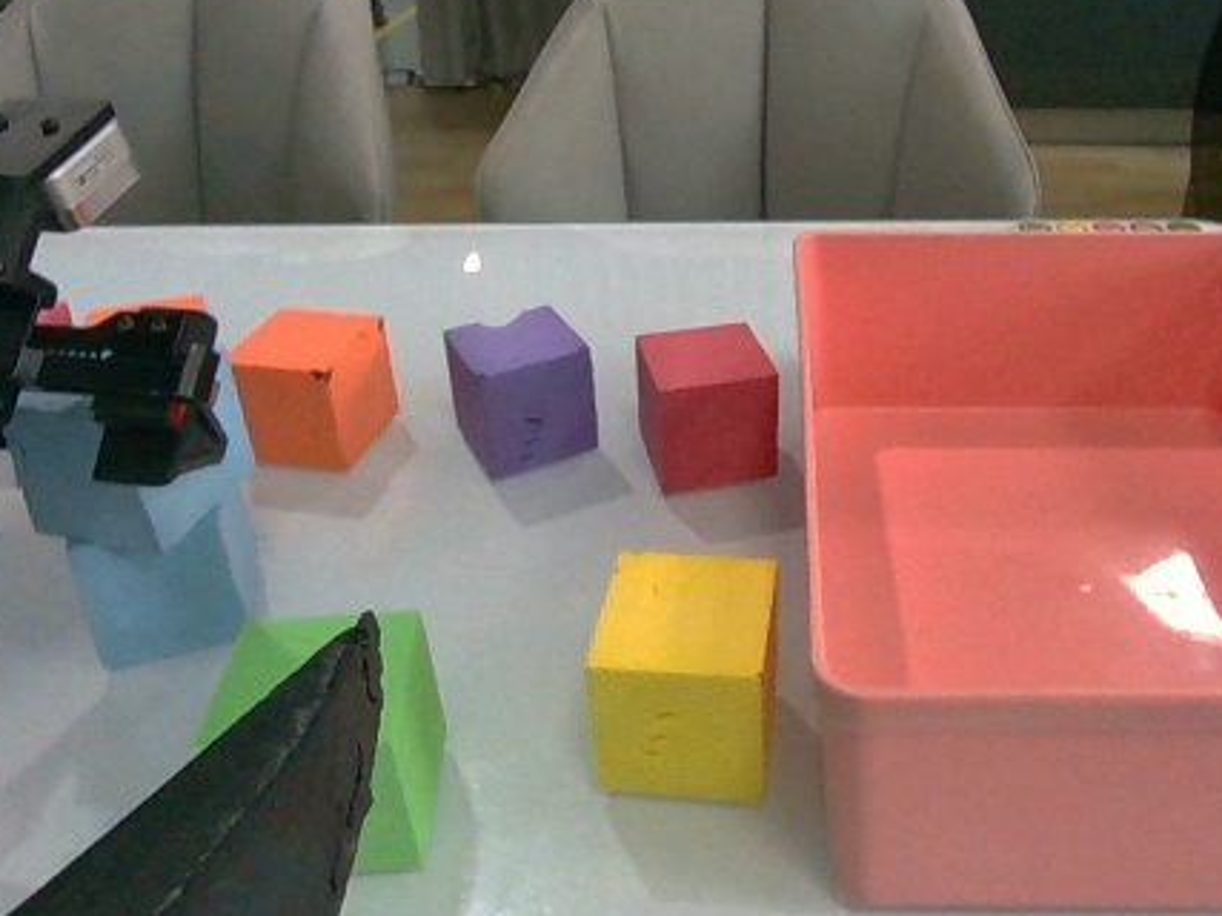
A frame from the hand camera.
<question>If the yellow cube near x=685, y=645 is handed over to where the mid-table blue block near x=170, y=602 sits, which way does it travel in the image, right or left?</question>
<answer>Left.</answer>
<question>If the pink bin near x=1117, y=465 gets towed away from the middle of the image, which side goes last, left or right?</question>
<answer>Left.</answer>
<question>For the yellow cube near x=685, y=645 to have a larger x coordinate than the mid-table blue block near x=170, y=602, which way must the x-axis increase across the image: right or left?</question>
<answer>Right.</answer>
